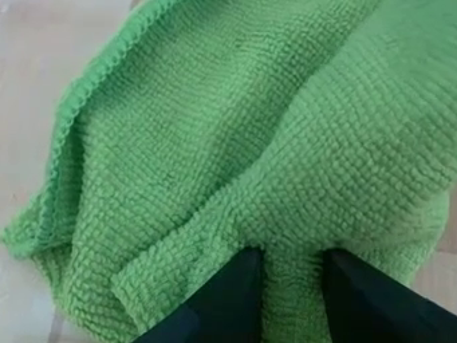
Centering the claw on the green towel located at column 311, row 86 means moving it 0.6 centimetres to the right and 4.3 centimetres up.
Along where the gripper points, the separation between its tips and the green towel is 1.6 centimetres.
